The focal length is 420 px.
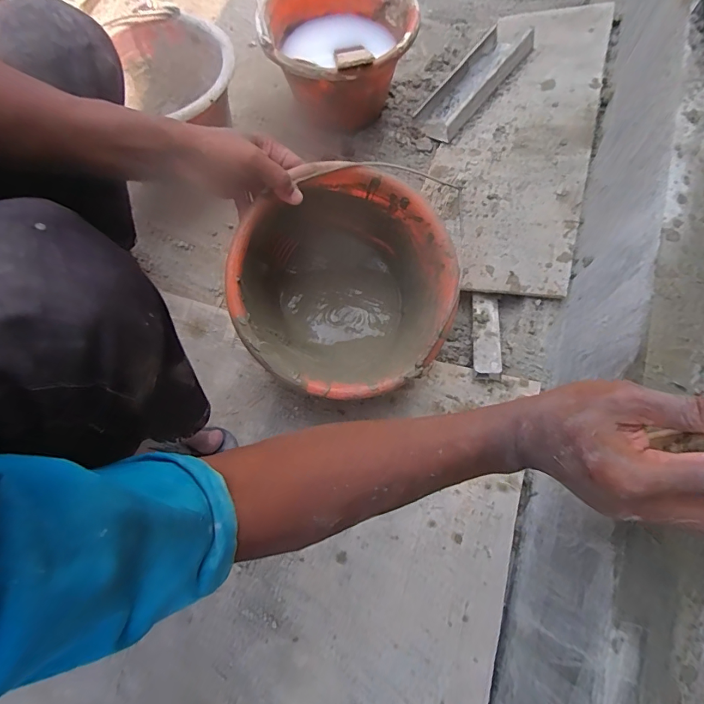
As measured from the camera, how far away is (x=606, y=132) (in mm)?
660

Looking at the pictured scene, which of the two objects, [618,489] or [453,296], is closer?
[618,489]

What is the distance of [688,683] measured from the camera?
10.69 inches

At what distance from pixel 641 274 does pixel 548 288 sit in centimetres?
17.1

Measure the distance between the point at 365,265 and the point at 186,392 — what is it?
11.94 inches

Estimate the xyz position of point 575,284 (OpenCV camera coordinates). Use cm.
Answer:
(30.4, -9.1, 57.4)

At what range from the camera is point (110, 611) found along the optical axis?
0.216 m

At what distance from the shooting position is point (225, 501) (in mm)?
281

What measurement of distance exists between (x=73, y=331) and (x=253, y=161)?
0.255 m

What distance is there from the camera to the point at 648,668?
0.279 metres

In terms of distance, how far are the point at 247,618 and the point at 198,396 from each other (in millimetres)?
257

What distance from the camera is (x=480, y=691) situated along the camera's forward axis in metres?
0.408

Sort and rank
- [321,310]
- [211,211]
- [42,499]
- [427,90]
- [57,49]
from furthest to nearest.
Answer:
[427,90]
[211,211]
[321,310]
[57,49]
[42,499]

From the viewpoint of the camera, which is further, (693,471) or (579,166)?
(579,166)

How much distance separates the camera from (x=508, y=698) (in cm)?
39.2

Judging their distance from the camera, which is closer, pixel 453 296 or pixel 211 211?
pixel 453 296

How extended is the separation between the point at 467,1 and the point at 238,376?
0.916m

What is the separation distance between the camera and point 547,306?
1.870 ft

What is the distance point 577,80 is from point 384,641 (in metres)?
0.867

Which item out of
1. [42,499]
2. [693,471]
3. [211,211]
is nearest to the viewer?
[42,499]

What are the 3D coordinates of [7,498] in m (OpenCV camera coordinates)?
(-0.151, 0.064, 0.185)

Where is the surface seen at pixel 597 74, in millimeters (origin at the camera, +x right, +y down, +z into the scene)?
(404, -456, 696)

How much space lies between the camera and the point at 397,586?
1.534ft
